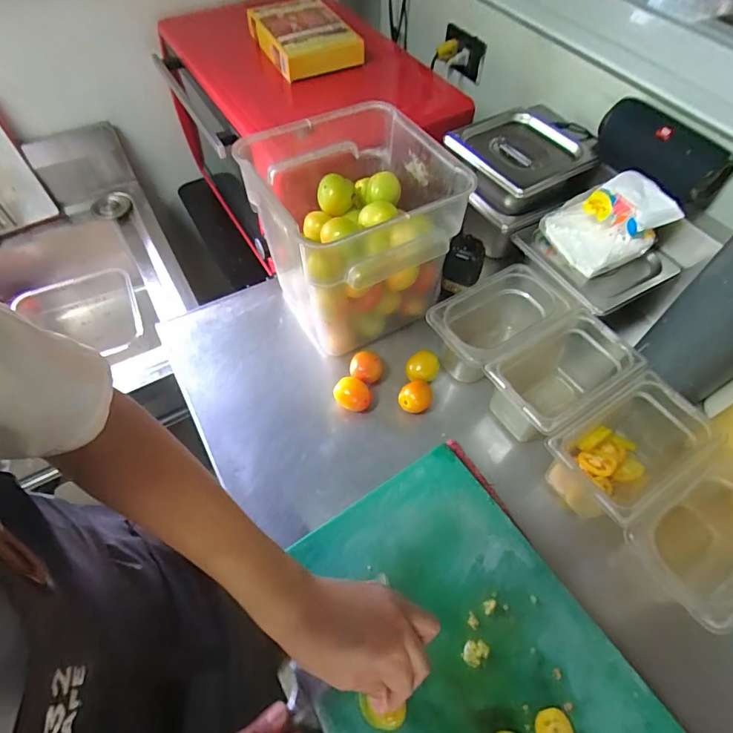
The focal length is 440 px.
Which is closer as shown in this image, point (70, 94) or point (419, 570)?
point (419, 570)

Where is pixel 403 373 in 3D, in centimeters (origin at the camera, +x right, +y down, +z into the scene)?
(5.0, 1.0, 60.8)

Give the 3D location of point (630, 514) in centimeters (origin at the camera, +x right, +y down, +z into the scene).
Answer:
(25.2, 14.1, 42.1)

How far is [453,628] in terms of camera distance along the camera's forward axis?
44.1 cm

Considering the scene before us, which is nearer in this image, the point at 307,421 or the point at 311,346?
the point at 307,421

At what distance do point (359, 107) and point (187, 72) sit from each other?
1.593ft

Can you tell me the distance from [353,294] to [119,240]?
776mm

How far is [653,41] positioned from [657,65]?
0.146 ft

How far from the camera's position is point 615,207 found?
566 mm

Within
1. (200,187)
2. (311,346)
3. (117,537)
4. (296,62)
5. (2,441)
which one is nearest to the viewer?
(2,441)

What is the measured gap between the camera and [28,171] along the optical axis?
926 mm

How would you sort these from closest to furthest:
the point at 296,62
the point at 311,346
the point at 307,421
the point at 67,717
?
the point at 67,717 → the point at 307,421 → the point at 311,346 → the point at 296,62

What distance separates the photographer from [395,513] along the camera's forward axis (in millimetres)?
504

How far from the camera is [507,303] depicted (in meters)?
0.62

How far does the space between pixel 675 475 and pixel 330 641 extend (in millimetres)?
373

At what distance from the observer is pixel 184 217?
1.14 m

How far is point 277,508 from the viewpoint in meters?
0.52

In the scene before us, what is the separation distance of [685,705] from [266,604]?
47.2cm

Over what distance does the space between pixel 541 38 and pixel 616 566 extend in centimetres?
81.9

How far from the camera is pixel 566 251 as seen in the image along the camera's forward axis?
0.61 meters

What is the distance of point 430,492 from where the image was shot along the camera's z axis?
51.0 cm

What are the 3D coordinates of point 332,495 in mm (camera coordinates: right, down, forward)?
(-40, 155, 529)

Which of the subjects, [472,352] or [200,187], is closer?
[472,352]
